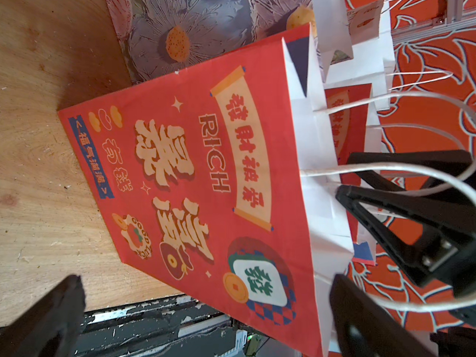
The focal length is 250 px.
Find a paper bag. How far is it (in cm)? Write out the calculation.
Position in the image: (192, 146)
Opposite edges: (183, 69), (278, 340)
Size in the image = sqrt((278 - 183)**2 + (340 - 69)**2) = 287 px
Real size ~ 20.7 cm
Depth = focal length * real size / size in the image = 250 * 20.7 / 287 = 18.0 cm
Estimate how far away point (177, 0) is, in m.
0.273
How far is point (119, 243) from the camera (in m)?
0.328
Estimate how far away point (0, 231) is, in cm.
25.5
